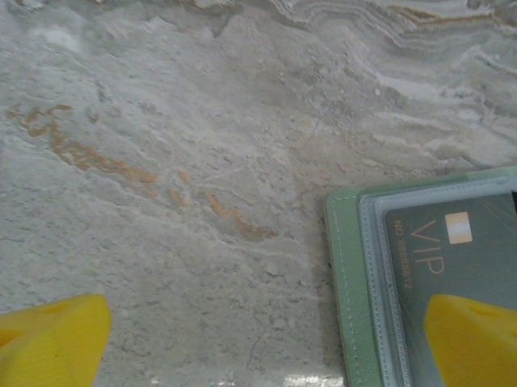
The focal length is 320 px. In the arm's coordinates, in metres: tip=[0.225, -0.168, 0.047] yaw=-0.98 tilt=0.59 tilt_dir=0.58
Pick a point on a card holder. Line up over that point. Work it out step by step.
Card holder: pixel (346, 275)
Where the gripper would land: (266, 293)
Gap right in the image ~ 0.029 m
Gap up in the image ~ 0.008 m
Image right, in the arm's axes = (cos(yaw), sin(yaw)) = (cos(-0.98), sin(-0.98)) = (0.557, -0.830)
Image up, in the arm's axes = (-sin(yaw), cos(yaw)) = (0.830, 0.557)
Move = gap right * image right + gap up * image up = 0.029 * (0.557, -0.830) + 0.008 * (0.830, 0.557) = (0.023, -0.020) m
New position = tip + move = (0.225, -0.168) + (0.023, -0.020) = (0.248, -0.188) m
Length of the move = sqrt(0.023**2 + (-0.020)**2) = 0.030 m
Already lined up (within 0.02 m)? 0.030 >= 0.02, so no
